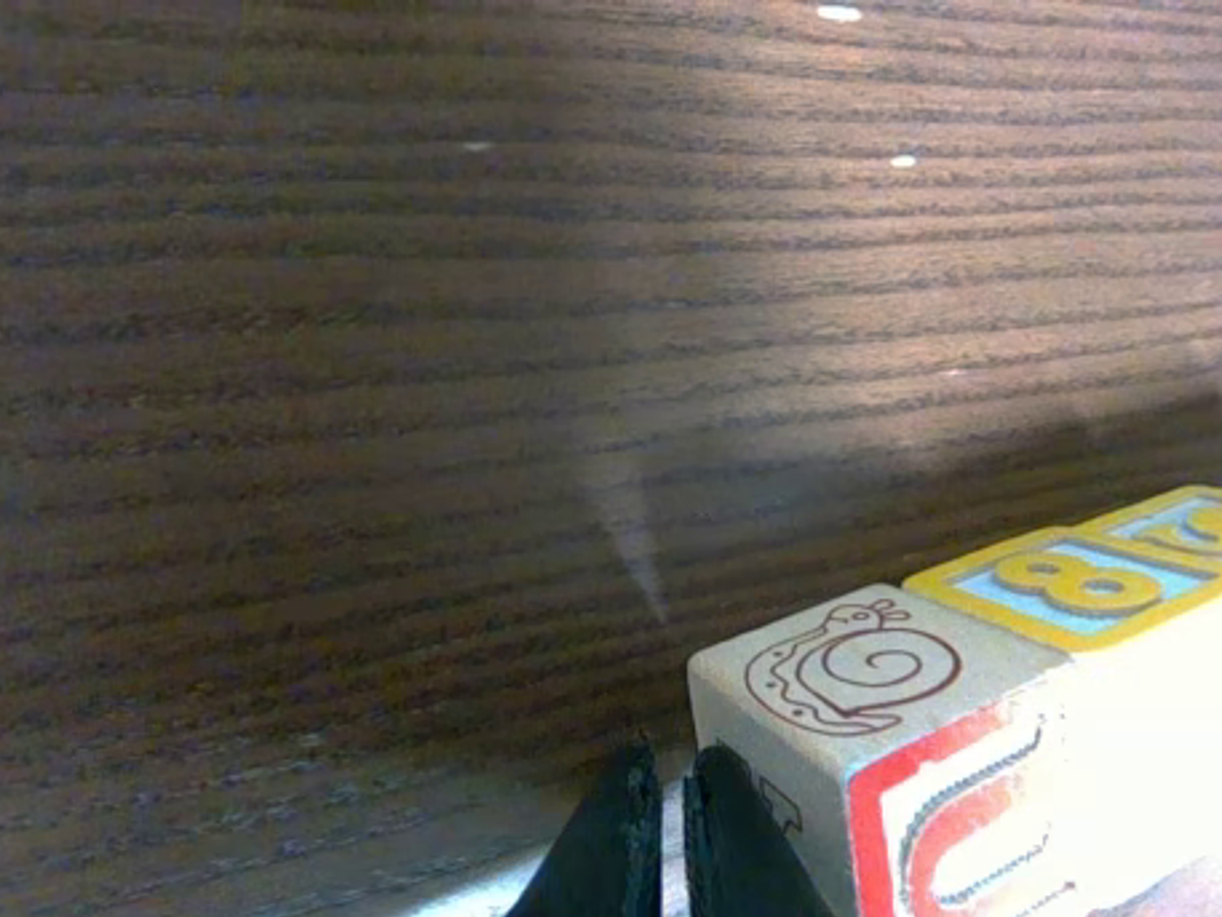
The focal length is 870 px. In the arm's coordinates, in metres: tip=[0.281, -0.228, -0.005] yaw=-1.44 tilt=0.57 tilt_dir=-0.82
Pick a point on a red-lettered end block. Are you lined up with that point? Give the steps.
Red-lettered end block: pixel (886, 763)
Spot straight below the gripper: (649, 775)
Error right in the image ≈ 0.010 m
Error up in the image ≈ 0.012 m
Image right, in the arm's axes = (cos(yaw), sin(yaw)) = (cos(-1.44), sin(-1.44)) = (0.130, -0.991)
Image up, in the arm's axes = (-sin(yaw), cos(yaw)) = (0.991, 0.130)
Move = error right · image right + error up · image up = 0.010 · (0.130, -0.991) + 0.012 · (0.991, 0.130) = (0.013, -0.008) m
Target = tip + move = (0.281, -0.228) + (0.013, -0.008) = (0.294, -0.236) m
Length of the move = √(0.013² + (-0.008)²) = 0.015 m
Lined up (within 0.02 m)? 0.015 < 0.02, so yes
